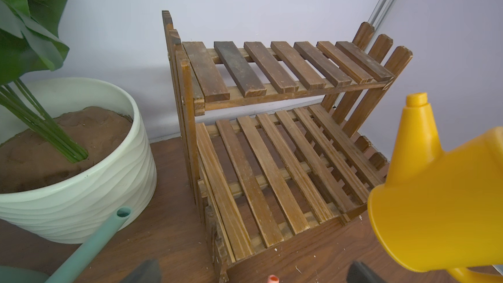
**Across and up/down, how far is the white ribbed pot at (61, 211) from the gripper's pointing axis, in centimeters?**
left: 22.3 cm / down: 7.2 cm

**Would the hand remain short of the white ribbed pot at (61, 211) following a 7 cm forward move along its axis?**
yes

